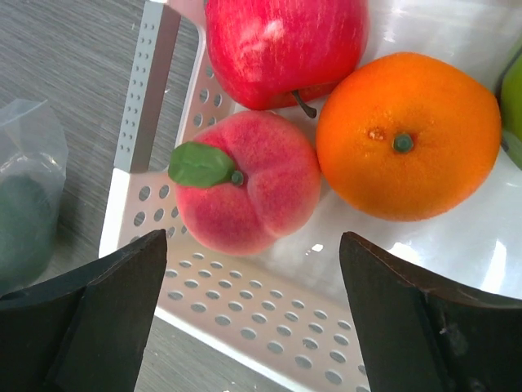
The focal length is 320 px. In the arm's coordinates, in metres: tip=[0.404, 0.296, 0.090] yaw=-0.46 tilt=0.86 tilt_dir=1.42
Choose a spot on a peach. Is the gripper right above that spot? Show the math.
Peach: pixel (253, 192)
Where the gripper would land: (257, 235)
Error right in the picture ≈ -0.001 m
Error up in the picture ≈ 0.021 m
Picture right, in the arm's axes = (cos(yaw), sin(yaw)) = (cos(-0.46), sin(-0.46)) = (0.896, -0.444)
Picture up, in the arm's axes = (-sin(yaw), cos(yaw)) = (0.444, 0.896)
Move = error right × picture right + error up × picture up = -0.001 × (0.896, -0.444) + 0.021 × (0.444, 0.896) = (0.008, 0.019) m
Target = tip + move = (0.404, 0.296) + (0.008, 0.019) = (0.412, 0.315) m
Length of the move = √(0.008² + 0.019²) = 0.021 m
Lined up (within 0.02 m)? 0.021 ≥ 0.02, so no
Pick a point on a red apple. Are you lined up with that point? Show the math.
Red apple: pixel (281, 45)
Where the gripper would land: (257, 235)
Error right in the picture ≈ 0.016 m
Error up in the picture ≈ 0.083 m
Picture right, in the arm's axes = (cos(yaw), sin(yaw)) = (cos(-0.46), sin(-0.46)) = (0.896, -0.444)
Picture up, in the arm's axes = (-sin(yaw), cos(yaw)) = (0.444, 0.896)
Move = error right × picture right + error up × picture up = 0.016 × (0.896, -0.444) + 0.083 × (0.444, 0.896) = (0.051, 0.067) m
Target = tip + move = (0.404, 0.296) + (0.051, 0.067) = (0.455, 0.363) m
Length of the move = √(0.051² + 0.067²) = 0.084 m
Lined up (within 0.02 m)? 0.084 ≥ 0.02, so no
